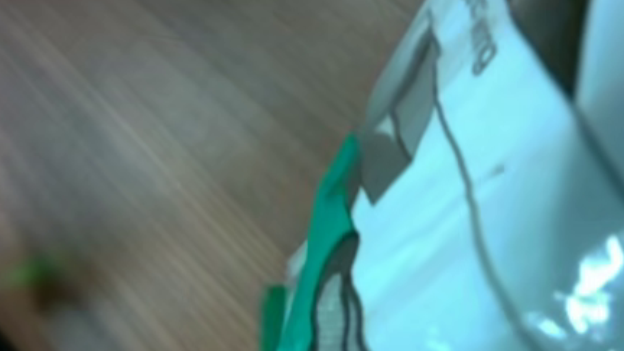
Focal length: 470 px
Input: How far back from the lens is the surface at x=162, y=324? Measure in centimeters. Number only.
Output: 25.8
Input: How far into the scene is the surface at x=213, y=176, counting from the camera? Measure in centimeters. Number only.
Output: 21.9
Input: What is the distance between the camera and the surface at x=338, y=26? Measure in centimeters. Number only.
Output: 17.4
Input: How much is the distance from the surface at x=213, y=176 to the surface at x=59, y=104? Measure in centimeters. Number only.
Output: 10.7
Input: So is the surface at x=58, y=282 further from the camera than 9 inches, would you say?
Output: yes
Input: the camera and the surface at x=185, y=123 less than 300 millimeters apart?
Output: yes
